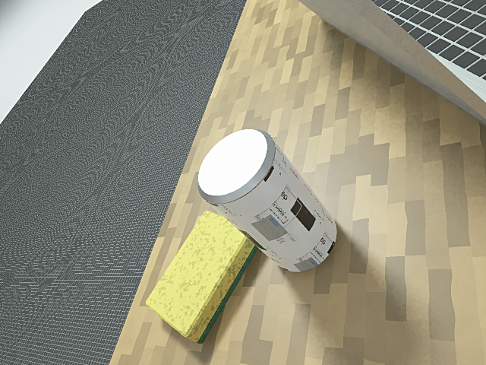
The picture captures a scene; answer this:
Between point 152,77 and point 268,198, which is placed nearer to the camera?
point 268,198

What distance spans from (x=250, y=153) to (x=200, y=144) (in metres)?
0.284

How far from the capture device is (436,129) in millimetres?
341

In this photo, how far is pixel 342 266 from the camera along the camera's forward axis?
0.315 m

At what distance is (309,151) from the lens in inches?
16.23

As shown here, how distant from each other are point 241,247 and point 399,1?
34.9 cm

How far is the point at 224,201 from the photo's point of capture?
0.256 metres

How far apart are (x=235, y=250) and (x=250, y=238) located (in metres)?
0.062

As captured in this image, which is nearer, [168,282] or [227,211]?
[227,211]

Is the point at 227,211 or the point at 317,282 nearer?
the point at 227,211

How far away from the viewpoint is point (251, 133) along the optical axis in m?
0.278

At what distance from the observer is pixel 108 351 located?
1.400 meters

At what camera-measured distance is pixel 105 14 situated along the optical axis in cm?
475.9

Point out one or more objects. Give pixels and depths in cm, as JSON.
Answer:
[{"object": "can", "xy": [267, 200], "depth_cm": 26.0}]

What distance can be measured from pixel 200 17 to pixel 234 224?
290.1 centimetres

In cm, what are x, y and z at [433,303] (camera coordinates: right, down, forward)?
(13.1, 8.3, 26.2)

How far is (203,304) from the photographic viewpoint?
33.9 cm

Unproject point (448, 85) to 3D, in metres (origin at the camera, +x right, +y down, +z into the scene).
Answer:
(0.132, -0.062, 0.246)
